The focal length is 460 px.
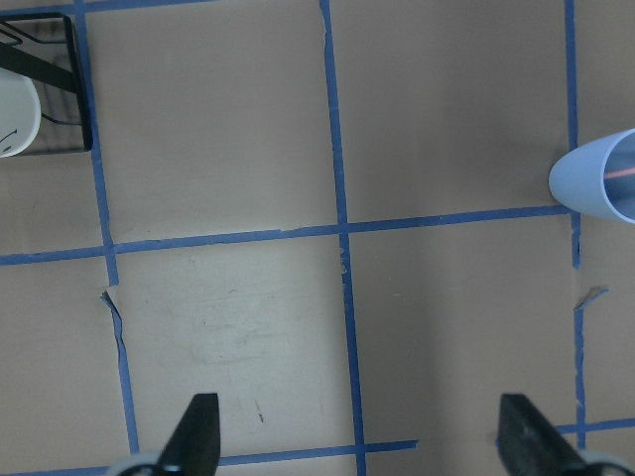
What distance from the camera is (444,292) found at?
19.05 inches

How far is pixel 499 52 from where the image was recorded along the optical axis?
0.460 m

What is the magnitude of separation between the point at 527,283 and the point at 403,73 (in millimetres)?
252

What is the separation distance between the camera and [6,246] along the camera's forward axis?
473 millimetres

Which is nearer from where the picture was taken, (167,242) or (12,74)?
(12,74)

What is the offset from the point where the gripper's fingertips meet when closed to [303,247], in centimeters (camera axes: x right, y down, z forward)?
(-3.0, -5.0, 31.7)

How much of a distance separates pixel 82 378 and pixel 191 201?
0.223 metres

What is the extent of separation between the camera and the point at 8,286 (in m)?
0.477

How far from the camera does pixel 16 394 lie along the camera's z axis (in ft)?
1.604

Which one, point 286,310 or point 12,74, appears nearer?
point 12,74

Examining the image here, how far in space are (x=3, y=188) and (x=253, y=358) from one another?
1.015 ft

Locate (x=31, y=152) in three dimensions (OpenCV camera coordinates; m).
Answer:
(-0.291, -0.088, 0.462)

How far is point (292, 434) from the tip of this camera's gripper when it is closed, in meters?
0.373

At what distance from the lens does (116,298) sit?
0.480 metres

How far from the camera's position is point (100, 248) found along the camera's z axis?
475mm

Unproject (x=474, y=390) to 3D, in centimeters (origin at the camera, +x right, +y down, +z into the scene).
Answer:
(16.6, 16.2, 49.5)

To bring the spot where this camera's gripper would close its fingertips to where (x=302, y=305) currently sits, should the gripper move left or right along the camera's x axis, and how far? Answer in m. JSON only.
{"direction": "left", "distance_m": 0.031}

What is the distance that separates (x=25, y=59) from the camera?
36.4 centimetres

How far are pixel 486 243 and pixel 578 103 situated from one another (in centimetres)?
16.9

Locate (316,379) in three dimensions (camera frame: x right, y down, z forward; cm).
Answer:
(-0.4, 14.9, 49.2)

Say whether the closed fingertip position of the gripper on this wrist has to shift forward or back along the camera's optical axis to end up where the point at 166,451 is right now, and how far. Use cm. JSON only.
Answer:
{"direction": "back", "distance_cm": 4.8}

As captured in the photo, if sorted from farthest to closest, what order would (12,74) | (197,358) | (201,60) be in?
(197,358) > (201,60) > (12,74)

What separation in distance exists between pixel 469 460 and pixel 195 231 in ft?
1.264

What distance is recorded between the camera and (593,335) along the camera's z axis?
1.608 feet

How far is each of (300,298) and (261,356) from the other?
0.244 ft

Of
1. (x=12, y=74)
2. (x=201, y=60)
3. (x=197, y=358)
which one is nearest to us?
(x=12, y=74)
